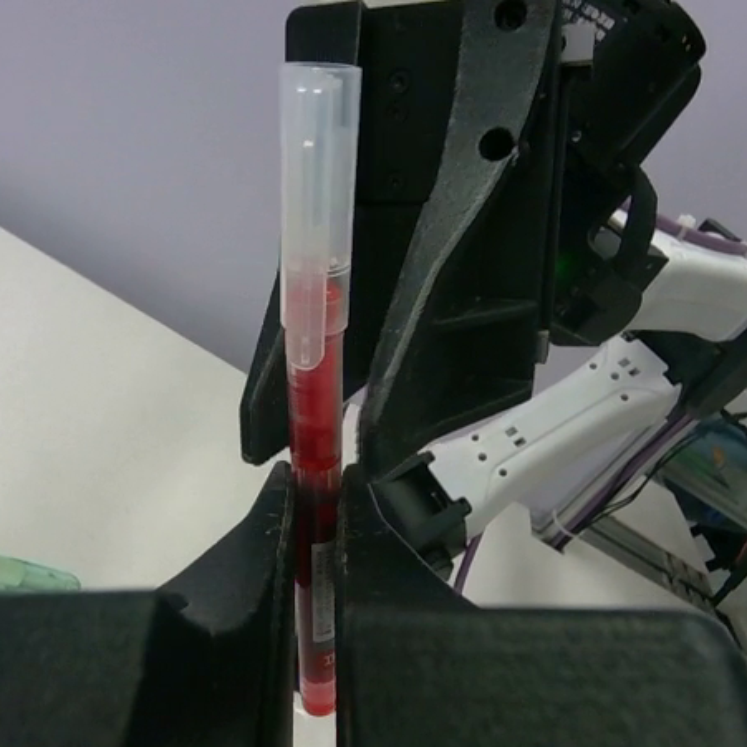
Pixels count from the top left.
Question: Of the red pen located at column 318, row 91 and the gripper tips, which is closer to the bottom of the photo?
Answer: The gripper tips.

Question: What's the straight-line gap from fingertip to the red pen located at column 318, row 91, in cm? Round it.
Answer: 9 cm.

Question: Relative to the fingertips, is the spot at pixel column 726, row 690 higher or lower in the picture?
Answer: Lower.

